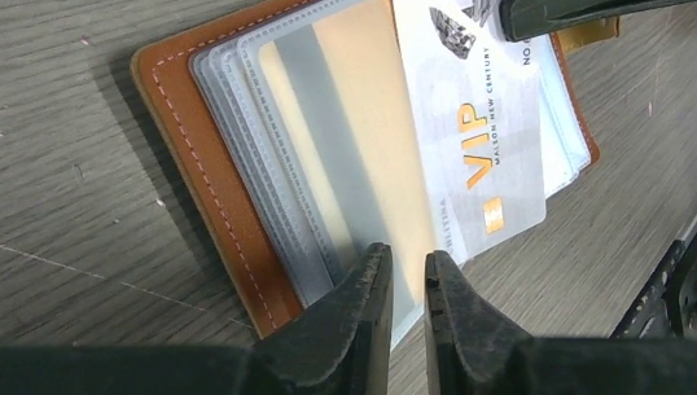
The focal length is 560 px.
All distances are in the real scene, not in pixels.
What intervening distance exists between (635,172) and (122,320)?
27.3 cm

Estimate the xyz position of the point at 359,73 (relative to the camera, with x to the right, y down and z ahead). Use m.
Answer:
(0.003, -0.032, 0.143)

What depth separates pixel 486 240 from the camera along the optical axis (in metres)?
0.183

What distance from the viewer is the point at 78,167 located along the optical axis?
118 mm

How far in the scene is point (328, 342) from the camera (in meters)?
0.084

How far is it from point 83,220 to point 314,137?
0.167 feet

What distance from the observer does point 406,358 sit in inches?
7.20

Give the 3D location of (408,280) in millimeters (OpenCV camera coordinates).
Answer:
(17, 24, 159)

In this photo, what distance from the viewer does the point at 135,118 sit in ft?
0.408

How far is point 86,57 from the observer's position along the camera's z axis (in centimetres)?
11.8

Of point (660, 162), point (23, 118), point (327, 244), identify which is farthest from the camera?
point (660, 162)

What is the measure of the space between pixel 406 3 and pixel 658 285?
0.270 meters

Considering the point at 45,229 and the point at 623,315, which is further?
the point at 623,315

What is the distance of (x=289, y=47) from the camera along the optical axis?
5.02 inches

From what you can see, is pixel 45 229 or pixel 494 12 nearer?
pixel 45 229

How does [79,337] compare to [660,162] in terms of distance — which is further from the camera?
[660,162]

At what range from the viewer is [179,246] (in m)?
0.132

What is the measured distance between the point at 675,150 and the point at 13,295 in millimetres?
358

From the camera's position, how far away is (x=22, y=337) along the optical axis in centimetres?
11.4

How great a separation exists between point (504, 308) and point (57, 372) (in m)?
0.204

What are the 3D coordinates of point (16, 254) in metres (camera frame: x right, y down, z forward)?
(-0.062, 0.011, 0.112)

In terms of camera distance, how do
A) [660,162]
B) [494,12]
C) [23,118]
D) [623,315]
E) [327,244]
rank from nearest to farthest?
[23,118], [327,244], [494,12], [623,315], [660,162]

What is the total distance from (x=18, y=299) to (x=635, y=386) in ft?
0.373
